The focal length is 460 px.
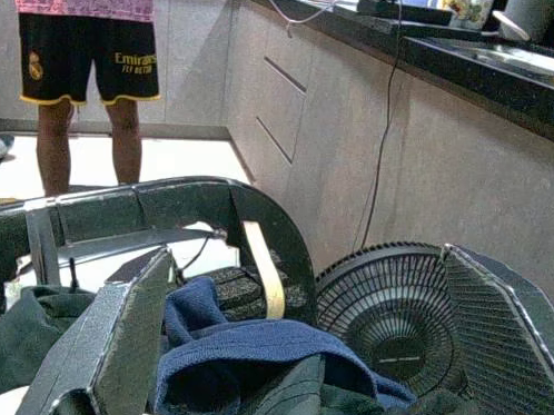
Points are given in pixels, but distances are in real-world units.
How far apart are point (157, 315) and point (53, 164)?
123.1cm

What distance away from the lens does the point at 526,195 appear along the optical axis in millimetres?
623

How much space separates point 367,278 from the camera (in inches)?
24.32

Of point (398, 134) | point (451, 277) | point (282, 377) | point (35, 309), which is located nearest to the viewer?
point (451, 277)

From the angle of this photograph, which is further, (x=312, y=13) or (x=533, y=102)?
(x=312, y=13)

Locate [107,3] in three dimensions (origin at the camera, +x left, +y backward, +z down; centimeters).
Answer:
(39.5, -102.8, -47.7)

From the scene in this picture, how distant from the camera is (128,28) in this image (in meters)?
1.09

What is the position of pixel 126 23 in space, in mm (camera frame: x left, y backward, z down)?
(368, -1083, -452)

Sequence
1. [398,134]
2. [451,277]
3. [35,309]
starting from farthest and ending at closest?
[398,134], [35,309], [451,277]

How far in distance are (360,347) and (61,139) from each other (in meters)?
0.94

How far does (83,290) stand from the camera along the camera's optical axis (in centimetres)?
30.4

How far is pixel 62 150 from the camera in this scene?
1178mm

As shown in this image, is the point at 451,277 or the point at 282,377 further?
the point at 282,377

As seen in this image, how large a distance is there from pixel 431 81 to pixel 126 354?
2.716 ft

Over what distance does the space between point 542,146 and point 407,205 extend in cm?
30.4

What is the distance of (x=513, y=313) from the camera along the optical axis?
8.2 centimetres

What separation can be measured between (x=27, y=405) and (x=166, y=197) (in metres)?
0.33

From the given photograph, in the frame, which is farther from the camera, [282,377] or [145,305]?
[282,377]

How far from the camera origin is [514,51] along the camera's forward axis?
105.3 cm

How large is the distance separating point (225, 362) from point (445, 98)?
701mm

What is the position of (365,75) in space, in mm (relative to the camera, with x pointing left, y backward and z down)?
(-199, -1012, -295)

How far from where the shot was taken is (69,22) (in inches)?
40.20

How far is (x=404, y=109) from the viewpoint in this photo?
0.88 m
